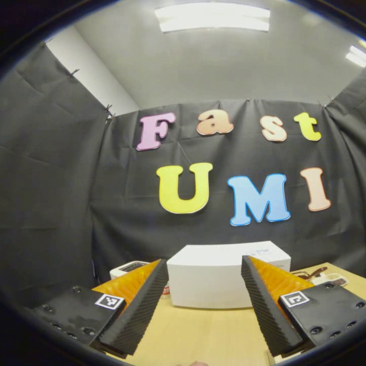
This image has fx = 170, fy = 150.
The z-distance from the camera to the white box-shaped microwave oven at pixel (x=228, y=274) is 45.0cm.
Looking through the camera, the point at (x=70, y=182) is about 87.4cm away.
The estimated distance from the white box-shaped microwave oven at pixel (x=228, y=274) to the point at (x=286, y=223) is 57.3cm.
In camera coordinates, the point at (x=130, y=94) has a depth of 257.0cm.
